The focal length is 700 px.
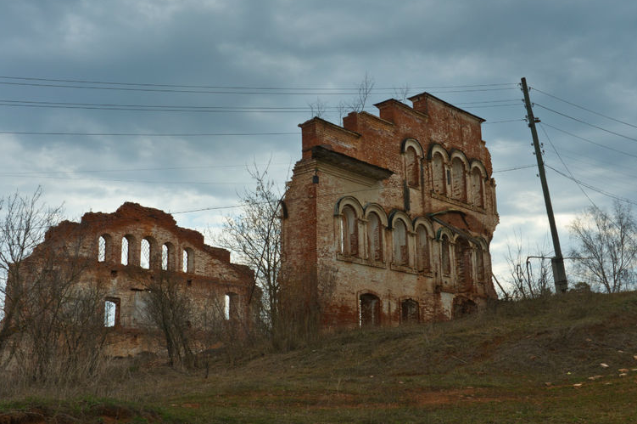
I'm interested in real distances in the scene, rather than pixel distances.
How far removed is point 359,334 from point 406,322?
5942 mm

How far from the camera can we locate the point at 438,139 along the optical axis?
1158 inches

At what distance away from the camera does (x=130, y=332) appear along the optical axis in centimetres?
3084

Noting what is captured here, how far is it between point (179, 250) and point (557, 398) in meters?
24.1

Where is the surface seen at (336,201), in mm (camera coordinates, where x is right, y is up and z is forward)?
(601, 343, 23670)

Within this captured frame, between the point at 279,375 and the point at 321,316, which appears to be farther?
the point at 321,316

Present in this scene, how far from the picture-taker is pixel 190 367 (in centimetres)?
2005

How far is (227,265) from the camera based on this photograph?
118ft

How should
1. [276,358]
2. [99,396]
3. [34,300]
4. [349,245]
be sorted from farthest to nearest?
[349,245], [276,358], [34,300], [99,396]

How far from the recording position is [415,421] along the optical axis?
11.0m

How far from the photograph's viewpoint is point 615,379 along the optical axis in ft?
46.4

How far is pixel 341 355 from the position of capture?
1823cm

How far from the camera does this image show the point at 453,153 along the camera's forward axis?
30.0 metres

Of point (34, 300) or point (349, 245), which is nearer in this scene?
point (34, 300)

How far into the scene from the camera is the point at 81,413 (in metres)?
8.70

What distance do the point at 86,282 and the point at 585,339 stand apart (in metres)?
20.8

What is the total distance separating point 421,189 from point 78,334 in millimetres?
15820

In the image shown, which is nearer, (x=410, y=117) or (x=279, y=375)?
(x=279, y=375)

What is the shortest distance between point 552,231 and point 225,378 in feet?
48.3

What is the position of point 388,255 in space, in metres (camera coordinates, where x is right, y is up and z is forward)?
(2.52, -1.56, 25.42)

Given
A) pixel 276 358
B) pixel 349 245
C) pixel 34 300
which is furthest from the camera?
pixel 349 245

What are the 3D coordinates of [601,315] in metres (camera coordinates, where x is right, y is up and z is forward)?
(7.48, -2.73, 18.56)

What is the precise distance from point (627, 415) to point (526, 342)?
21.2 feet
